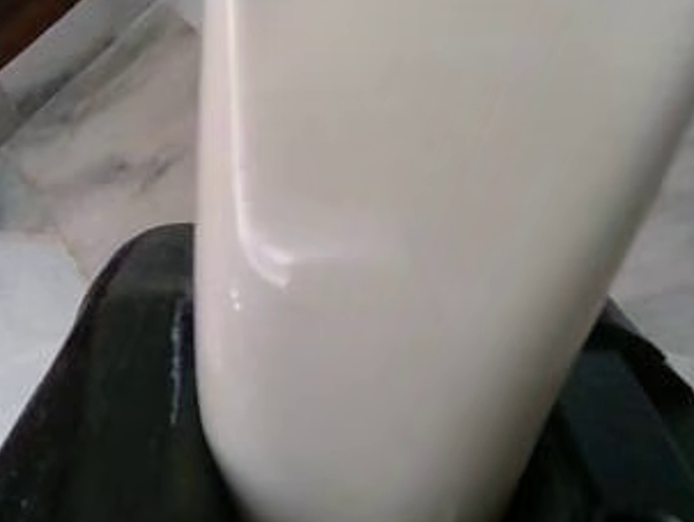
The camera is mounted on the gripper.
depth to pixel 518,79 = 74 millimeters.
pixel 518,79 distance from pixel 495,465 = 30 millimeters.
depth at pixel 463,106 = 75 millimeters.
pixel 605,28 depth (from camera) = 73 millimeters.
